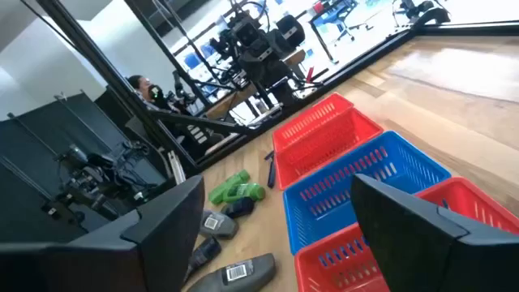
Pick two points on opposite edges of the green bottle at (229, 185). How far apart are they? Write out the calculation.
Physical span ≈ 9.7 cm
Opposite edges: (211, 200), (247, 171)
Apparent span = √((247 − 211)² + (200 − 171)²) = 46 px
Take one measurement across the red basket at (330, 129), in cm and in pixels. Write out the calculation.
Physical span ≈ 15.2 cm
Opposite edges: (275, 160), (359, 112)
Apparent span = √((359 − 275)² + (160 − 112)²) = 97 px
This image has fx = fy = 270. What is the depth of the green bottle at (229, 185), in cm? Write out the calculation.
Depth = focal length × physical span / apparent span = 270 × 9.7 / 46 = 56.9 cm
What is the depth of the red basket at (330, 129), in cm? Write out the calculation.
Depth = focal length × physical span / apparent span = 270 × 15.2 / 97 = 42.3 cm
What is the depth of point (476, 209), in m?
0.192
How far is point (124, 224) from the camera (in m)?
0.066
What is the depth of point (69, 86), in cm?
332.0
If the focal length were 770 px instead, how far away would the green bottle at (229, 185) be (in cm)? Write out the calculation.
Depth = focal length × physical span / apparent span = 770 × 9.7 / 46 = 162.4 cm
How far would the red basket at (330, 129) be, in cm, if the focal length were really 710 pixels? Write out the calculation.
Depth = focal length × physical span / apparent span = 710 × 15.2 / 97 = 111.3 cm
